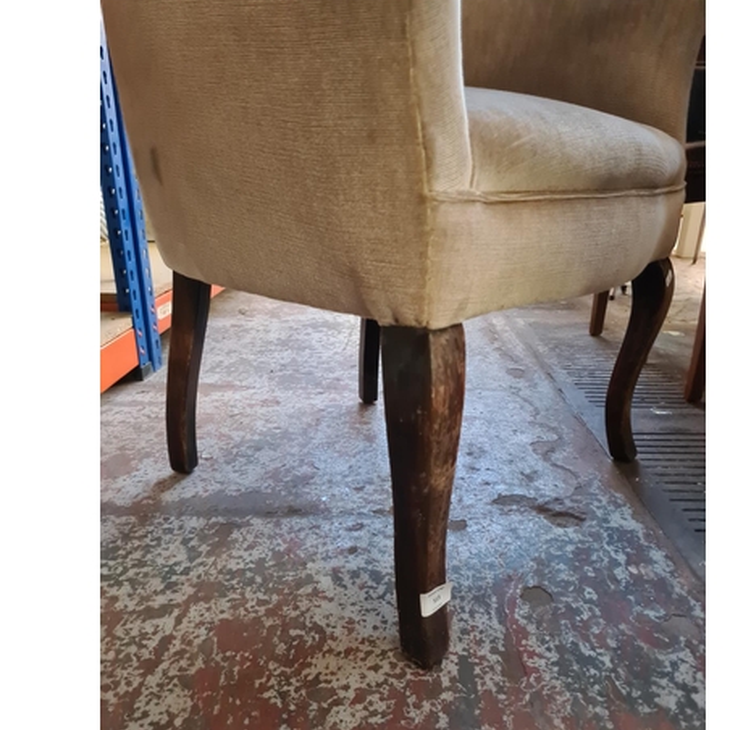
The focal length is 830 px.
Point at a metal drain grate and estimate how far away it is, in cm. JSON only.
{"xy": [651, 427], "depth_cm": 144.4}
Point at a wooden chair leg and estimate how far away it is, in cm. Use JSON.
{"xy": [423, 470], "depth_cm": 77.6}
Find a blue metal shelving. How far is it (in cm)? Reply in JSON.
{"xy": [126, 220], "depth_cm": 156.5}
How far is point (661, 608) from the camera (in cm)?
94.1
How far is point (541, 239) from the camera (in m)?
0.801
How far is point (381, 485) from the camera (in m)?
1.208
